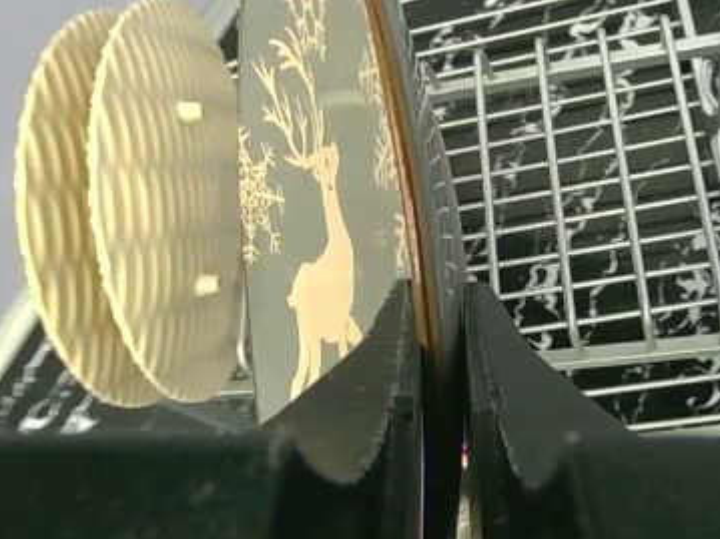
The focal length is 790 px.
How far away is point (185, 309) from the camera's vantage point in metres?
0.321

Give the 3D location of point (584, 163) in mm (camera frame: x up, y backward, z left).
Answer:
(80, -575, -170)

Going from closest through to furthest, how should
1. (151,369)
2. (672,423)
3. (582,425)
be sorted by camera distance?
1. (582,425)
2. (151,369)
3. (672,423)

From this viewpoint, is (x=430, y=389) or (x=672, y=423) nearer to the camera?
(x=430, y=389)

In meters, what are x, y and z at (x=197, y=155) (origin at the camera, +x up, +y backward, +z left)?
(0.047, -0.327, 0.066)

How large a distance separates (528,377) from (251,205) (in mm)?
215

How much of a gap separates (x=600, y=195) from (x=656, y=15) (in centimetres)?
16.6

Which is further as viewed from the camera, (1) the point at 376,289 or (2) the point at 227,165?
(2) the point at 227,165

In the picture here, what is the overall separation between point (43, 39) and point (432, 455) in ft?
2.321

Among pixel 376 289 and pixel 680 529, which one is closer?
pixel 680 529

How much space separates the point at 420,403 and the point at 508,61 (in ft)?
1.856

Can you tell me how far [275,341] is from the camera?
0.291 meters

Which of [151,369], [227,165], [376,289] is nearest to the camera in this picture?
[376,289]

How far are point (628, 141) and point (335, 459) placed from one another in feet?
1.805

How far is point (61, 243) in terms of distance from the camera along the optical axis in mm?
299

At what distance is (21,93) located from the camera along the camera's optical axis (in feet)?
2.369

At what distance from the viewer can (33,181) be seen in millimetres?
290

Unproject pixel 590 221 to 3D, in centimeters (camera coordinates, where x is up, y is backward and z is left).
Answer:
(3.5, -56.0, -16.9)

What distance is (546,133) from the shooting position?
57.5cm

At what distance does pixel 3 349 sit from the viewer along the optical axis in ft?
2.367

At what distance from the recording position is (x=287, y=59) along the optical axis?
238mm

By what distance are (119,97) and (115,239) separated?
0.052 meters

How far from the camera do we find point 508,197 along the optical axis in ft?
1.932
